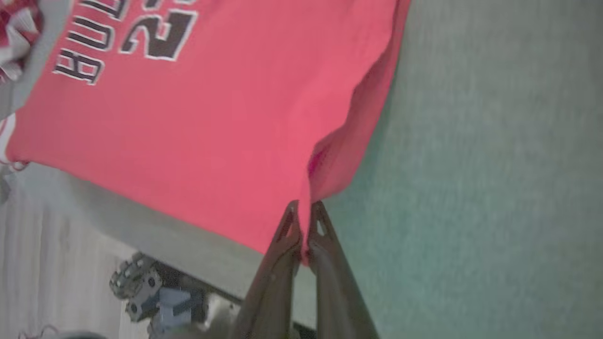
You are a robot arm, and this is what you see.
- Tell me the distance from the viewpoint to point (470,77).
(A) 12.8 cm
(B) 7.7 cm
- A
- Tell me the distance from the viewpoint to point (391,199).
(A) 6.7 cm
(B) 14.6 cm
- B
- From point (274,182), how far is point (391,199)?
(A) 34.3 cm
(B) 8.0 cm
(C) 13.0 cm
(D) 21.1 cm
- B
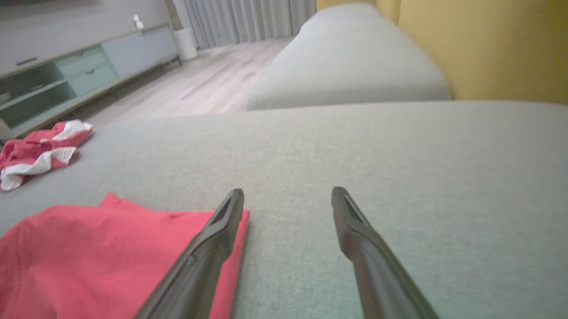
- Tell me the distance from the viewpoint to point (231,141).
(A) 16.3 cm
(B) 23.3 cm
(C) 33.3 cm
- C
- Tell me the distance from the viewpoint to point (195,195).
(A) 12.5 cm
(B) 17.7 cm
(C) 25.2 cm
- C
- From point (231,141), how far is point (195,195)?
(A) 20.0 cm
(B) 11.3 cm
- B
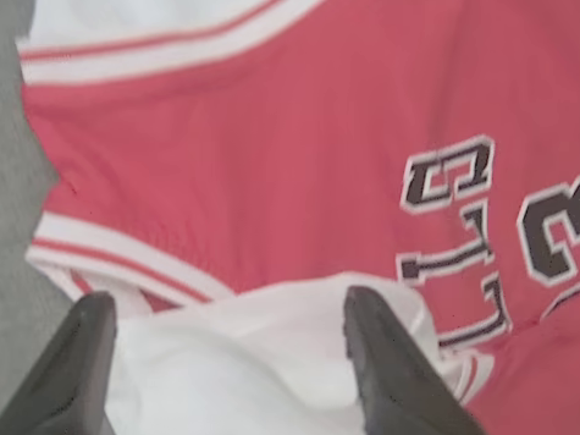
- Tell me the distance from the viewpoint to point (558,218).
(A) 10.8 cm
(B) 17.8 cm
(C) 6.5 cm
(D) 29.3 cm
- D
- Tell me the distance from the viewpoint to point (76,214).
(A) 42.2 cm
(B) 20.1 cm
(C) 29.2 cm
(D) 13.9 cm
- B
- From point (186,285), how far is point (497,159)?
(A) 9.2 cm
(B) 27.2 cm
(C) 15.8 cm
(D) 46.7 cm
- C
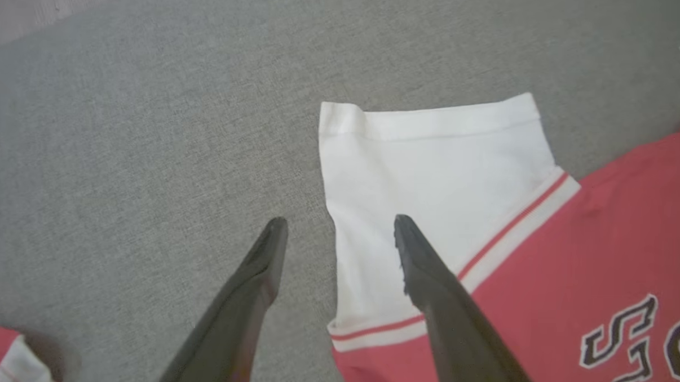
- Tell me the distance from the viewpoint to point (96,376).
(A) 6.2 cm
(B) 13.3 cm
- B
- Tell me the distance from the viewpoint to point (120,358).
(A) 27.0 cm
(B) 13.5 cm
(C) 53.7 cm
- B
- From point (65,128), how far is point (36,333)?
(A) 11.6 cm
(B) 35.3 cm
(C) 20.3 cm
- A
